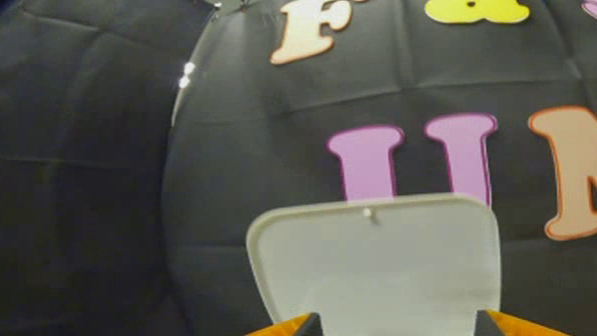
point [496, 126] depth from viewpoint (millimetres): 459
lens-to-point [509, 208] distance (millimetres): 444
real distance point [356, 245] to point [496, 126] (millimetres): 404
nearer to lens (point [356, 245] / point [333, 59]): point [356, 245]
